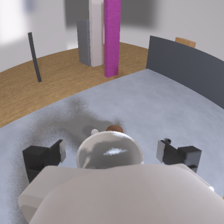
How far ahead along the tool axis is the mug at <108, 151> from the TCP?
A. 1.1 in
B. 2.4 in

B.

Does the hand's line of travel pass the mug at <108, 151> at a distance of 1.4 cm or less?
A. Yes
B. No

B.

